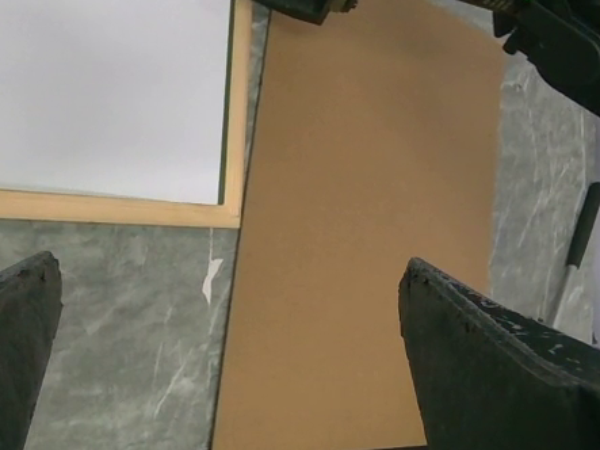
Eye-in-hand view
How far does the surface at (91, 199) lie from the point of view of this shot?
about 33.3 centimeters
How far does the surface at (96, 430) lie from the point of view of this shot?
about 36.0 centimeters
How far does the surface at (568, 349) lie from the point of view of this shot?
about 9.2 centimeters
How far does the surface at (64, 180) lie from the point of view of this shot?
about 33.8 centimeters
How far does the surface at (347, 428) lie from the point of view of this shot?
about 49.1 centimeters
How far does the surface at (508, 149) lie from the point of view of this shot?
about 66.0 centimeters
